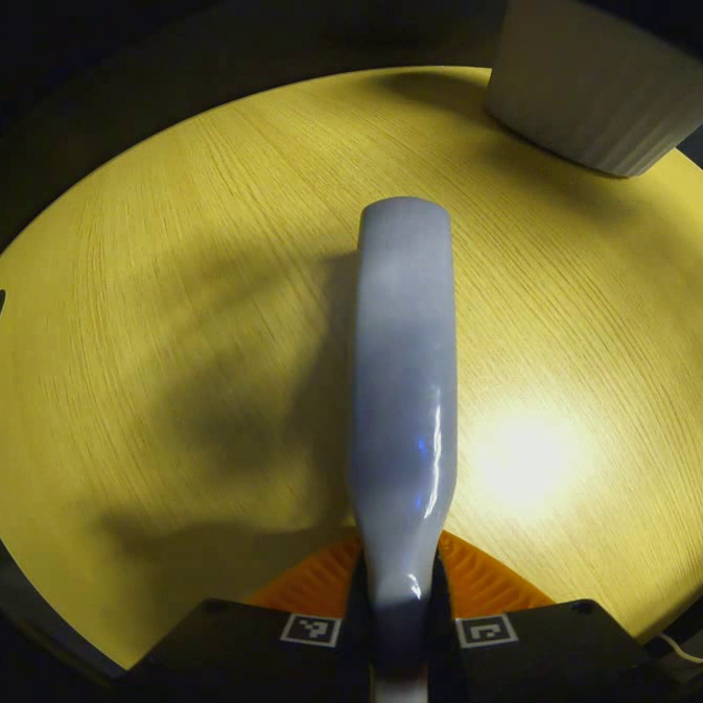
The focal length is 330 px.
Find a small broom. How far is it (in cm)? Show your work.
Pixel: (402, 387)
Opposite edges: (348, 474), (457, 474)
Span in pixels = 457 - 348 = 109 px
Real span ≈ 3.3 cm
Distance from the camera = focal length × real span / span in pixels = 330 × 3.3 / 109 = 10.0 cm
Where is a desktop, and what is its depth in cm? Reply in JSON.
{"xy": [153, 313], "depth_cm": 11.7}
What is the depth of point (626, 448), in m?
0.135
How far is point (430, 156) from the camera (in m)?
0.157
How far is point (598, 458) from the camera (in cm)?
13.2
